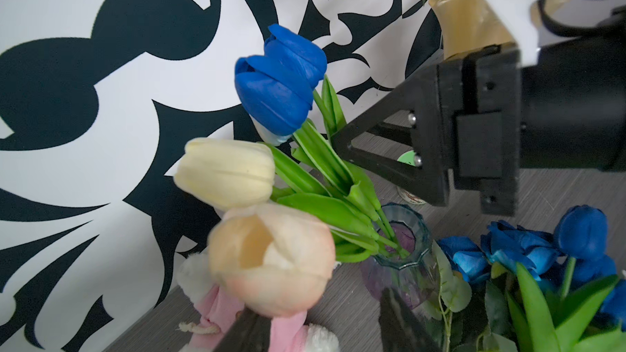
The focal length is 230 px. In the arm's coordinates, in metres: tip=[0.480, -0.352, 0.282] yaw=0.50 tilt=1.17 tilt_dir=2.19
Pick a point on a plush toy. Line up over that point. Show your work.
Plush toy: at (302, 346)
Where the gripper would land: (322, 301)
Gap right in the picture ≈ -0.082 m
Gap up in the picture ≈ 0.000 m
Picture right, in the arm's axes = (cos(yaw), sin(yaw)) = (cos(0.50), sin(0.50)) = (0.878, 0.479)
Picture up, in the arm's axes = (-sin(yaw), cos(yaw)) = (-0.479, 0.878)
Move = gap right * picture right + gap up * picture up = -0.082 * (0.878, 0.479) + 0.000 * (-0.479, 0.878) = (-0.072, -0.039) m
Target = tip + move = (0.480, -0.352) + (-0.072, -0.039) = (0.408, -0.391) m
Distance to move = sqrt((-0.072)^2 + (-0.039)^2) = 0.082 m
Lined up to begin with (within 0.02 m)? 0.082 >= 0.02, so no
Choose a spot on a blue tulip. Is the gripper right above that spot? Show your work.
Blue tulip: at (582, 229)
Where the gripper would land: (322, 301)
Gap right in the picture ≈ 0.199 m
Gap up in the picture ≈ 0.069 m
Picture right, in the arm's axes = (cos(yaw), sin(yaw)) = (cos(0.50), sin(0.50)) = (0.878, 0.479)
Picture up, in the arm's axes = (-sin(yaw), cos(yaw)) = (-0.479, 0.878)
Move = gap right * picture right + gap up * picture up = 0.199 * (0.878, 0.479) + 0.069 * (-0.479, 0.878) = (0.142, 0.156) m
Target = tip + move = (0.480, -0.352) + (0.142, 0.156) = (0.622, -0.196) m
Distance to move = sqrt(0.142^2 + 0.156^2) = 0.211 m
Lined up (within 0.02 m)? 0.211 >= 0.02, so no
